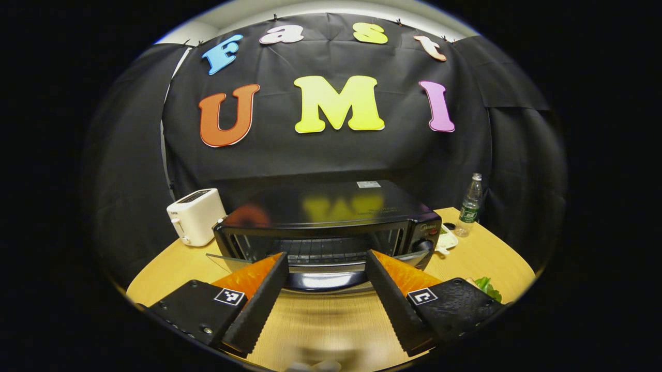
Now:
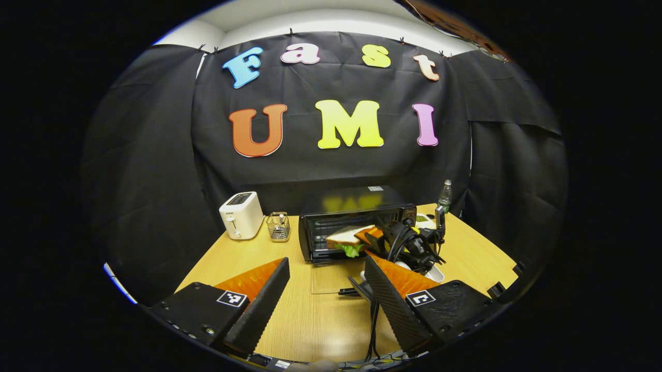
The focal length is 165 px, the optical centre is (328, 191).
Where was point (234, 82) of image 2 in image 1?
[209, 69]
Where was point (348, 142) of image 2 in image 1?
[336, 125]
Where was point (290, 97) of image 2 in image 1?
[265, 76]
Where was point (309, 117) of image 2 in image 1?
[286, 96]
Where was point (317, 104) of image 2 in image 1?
[297, 81]
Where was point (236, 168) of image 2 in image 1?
[202, 161]
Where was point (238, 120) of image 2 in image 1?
[207, 106]
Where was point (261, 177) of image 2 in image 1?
[227, 171]
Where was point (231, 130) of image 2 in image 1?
[199, 119]
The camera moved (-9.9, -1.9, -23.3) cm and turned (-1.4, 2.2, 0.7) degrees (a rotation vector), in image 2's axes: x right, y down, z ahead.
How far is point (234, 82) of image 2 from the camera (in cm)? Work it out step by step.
Match in image 1: (209, 69)
Lens distortion: too large to triangulate
Estimated depth ~ 63.1 cm
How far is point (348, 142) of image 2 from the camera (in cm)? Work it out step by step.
Match in image 1: (336, 125)
Lens distortion: too large to triangulate
Estimated depth ~ 81.9 cm
